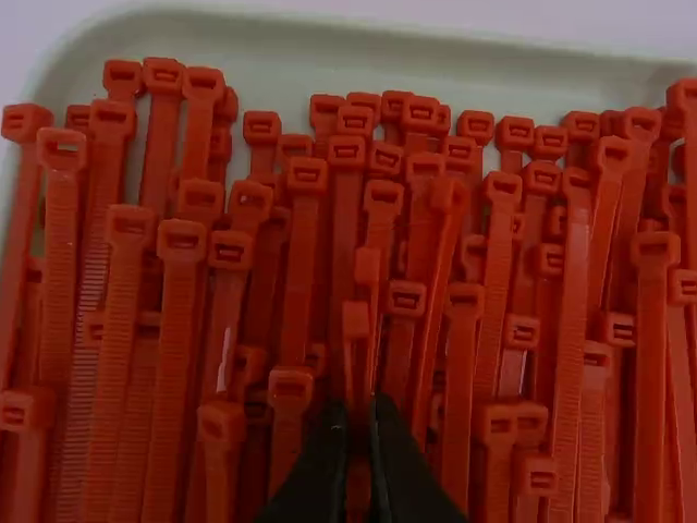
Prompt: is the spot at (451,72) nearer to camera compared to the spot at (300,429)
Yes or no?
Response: no

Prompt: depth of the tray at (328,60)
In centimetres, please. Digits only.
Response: 11.5

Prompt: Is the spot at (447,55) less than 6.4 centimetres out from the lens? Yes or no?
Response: no

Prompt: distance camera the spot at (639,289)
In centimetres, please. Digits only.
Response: 10.1

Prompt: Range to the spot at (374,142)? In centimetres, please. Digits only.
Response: 10.4

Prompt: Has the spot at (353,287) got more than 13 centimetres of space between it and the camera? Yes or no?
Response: no

